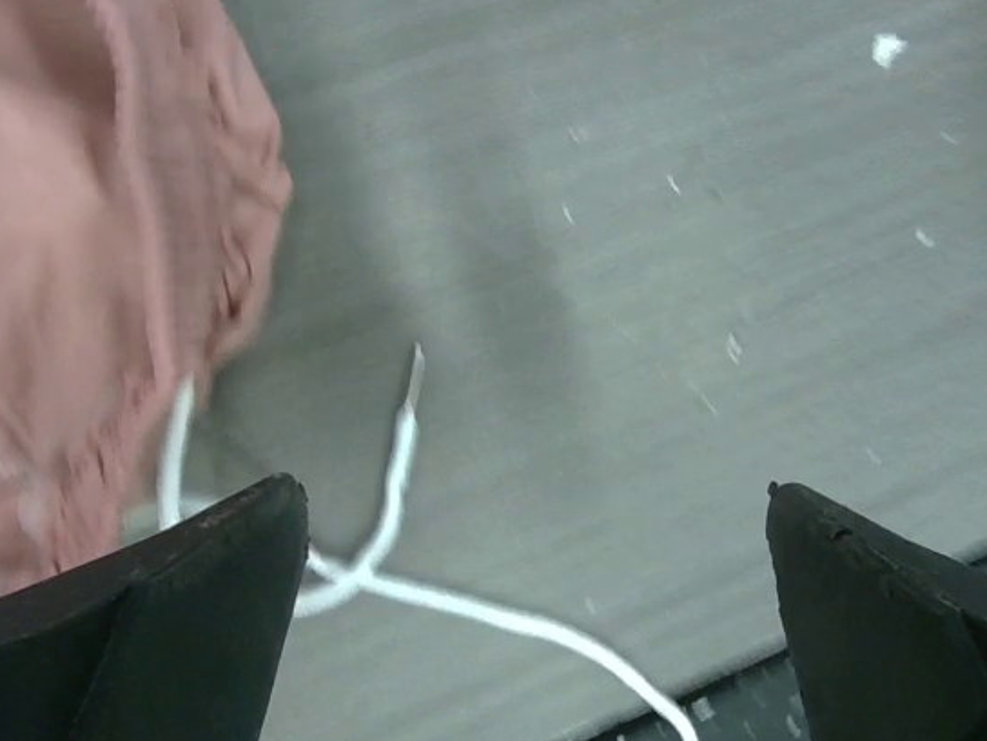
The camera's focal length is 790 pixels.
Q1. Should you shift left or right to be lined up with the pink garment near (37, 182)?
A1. left

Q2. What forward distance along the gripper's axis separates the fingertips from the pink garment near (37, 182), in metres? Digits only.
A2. 0.064

